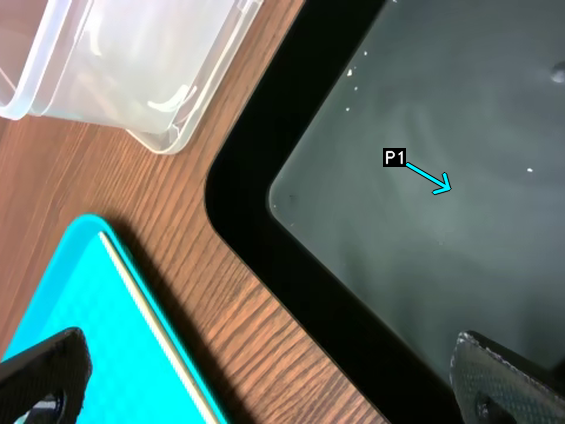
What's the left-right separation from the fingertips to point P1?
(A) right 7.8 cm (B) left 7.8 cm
(A)
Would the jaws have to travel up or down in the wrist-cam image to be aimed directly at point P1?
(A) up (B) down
(A)
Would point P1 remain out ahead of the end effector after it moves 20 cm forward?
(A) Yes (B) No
(B)
